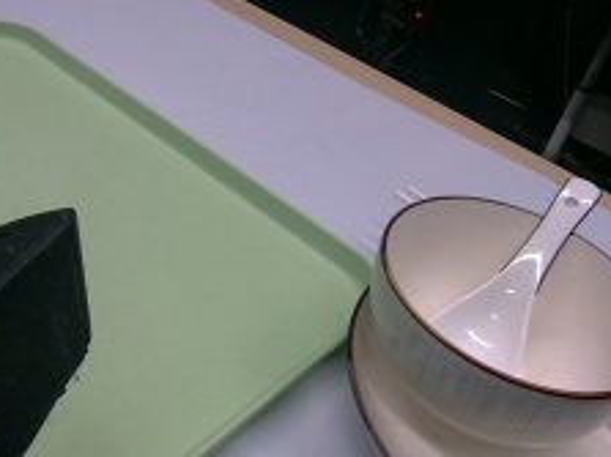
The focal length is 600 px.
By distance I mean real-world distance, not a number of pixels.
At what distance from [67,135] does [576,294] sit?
303mm

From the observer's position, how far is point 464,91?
6.677ft

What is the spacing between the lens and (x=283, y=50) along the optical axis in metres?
0.59

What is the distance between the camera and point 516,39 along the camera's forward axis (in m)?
1.86

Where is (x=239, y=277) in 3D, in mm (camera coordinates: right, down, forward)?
(-33, 24, 304)

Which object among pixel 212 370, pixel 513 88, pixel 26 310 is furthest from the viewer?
pixel 513 88

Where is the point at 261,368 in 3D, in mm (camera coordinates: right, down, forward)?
(-19, 60, 262)

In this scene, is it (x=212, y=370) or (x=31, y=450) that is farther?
(x=212, y=370)

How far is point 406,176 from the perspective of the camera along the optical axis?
17.20 inches

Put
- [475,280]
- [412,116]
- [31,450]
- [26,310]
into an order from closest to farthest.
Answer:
[26,310] < [31,450] < [475,280] < [412,116]

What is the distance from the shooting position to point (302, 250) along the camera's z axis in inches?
13.13

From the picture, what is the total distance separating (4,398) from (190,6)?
0.62 metres

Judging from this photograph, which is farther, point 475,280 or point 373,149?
point 373,149

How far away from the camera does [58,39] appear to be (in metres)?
0.49

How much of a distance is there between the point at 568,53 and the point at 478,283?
1.75m

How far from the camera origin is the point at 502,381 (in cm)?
19.3

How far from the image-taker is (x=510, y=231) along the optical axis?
281mm

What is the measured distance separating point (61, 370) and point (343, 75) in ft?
1.71

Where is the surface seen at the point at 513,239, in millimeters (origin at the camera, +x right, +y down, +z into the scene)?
(99, 5, 281)

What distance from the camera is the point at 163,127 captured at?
0.39m

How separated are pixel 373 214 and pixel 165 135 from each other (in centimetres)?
14.6

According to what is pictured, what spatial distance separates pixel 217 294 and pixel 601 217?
1.037ft

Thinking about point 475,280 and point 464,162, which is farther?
point 464,162
